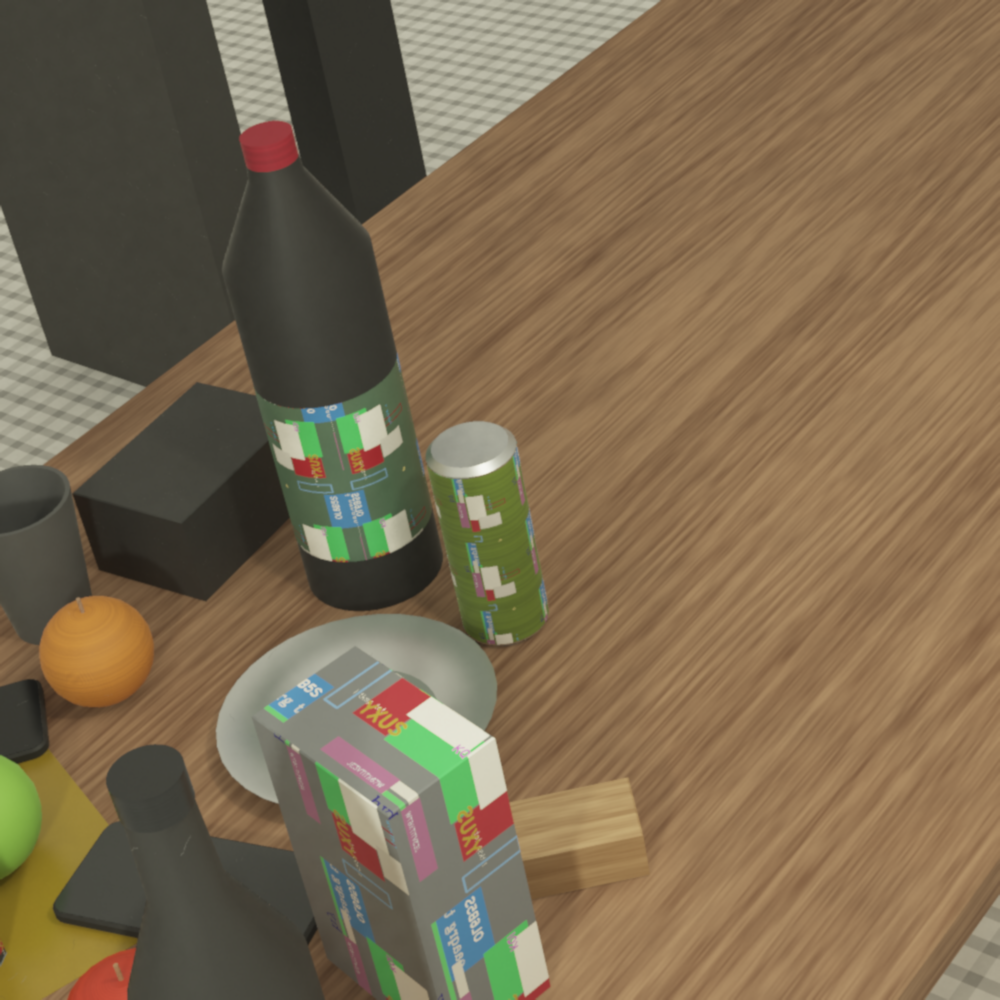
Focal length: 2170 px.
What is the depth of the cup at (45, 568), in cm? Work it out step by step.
Physical size ≈ 10.1 cm
Edges: (45, 626), (46, 466)
Size in the image = √((46 − 45)² + (626 − 466)²) = 160 px
Depth = focal length × physical size ÷ size in the image = 2170 × 10.1 ÷ 160 = 137.0 cm
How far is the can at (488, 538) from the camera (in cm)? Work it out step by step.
Physical size ≈ 13.9 cm
Edges: (465, 423), (509, 644)
Size in the image = √((509 − 465)² + (644 − 423)²) = 225 px
Depth = focal length × physical size ÷ size in the image = 2170 × 13.9 ÷ 225 = 134.1 cm
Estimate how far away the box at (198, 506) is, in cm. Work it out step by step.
Physical size ≈ 11.3 cm
Edges: (136, 436), (246, 560)
Size in the image = √((246 − 136)² + (560 − 436)²) = 166 px
Depth = focal length × physical size ÷ size in the image = 2170 × 11.3 ÷ 166 = 147.7 cm
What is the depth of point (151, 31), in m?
2.519
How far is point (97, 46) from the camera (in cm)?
259.8
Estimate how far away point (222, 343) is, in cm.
164.0
